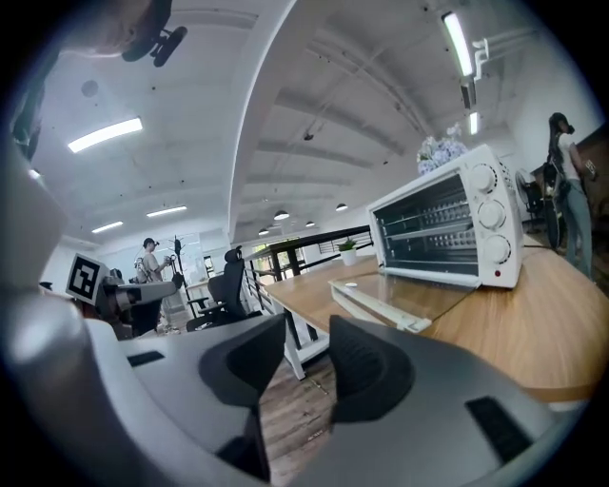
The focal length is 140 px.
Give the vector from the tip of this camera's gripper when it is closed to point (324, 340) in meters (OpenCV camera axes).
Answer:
(0.155, 0.819, 1.071)

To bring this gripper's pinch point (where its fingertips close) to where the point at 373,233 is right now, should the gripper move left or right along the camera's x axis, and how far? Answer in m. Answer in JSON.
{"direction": "right", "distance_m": 0.250}

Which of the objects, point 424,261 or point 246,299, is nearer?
point 424,261

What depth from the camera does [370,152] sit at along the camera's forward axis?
14.895ft

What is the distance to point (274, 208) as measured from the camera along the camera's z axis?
6696mm

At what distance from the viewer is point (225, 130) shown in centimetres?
226.8

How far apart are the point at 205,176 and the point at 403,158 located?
7120 millimetres

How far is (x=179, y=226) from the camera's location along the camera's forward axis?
3.929m

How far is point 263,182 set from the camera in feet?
15.473

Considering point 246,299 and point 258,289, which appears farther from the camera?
point 246,299

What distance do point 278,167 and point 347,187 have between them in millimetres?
4136

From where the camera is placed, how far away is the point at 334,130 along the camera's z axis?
3248 mm

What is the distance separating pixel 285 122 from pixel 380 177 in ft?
15.793

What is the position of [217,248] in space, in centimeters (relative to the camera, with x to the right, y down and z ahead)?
(-340.2, 12.5, 488.2)

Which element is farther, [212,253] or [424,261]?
[212,253]

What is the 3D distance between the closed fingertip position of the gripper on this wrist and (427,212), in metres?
0.403

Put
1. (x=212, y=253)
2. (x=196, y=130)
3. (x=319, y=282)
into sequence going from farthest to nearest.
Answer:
(x=212, y=253) > (x=196, y=130) > (x=319, y=282)

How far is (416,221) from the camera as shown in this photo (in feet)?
1.155

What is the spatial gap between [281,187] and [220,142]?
3150 millimetres

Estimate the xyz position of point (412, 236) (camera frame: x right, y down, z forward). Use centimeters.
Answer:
(31.6, -2.7, 37.8)

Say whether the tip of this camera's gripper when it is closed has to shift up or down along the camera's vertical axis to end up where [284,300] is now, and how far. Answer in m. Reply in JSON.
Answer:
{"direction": "down", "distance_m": 0.180}

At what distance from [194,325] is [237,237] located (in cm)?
638.4

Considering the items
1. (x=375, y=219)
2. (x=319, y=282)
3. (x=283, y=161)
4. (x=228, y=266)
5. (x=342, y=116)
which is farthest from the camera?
(x=283, y=161)

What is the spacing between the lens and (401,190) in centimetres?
33.5

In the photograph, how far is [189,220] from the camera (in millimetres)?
4128

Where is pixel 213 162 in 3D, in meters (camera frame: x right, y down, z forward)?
(-2.460, -2.178, 3.045)

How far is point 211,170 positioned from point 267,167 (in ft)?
5.697
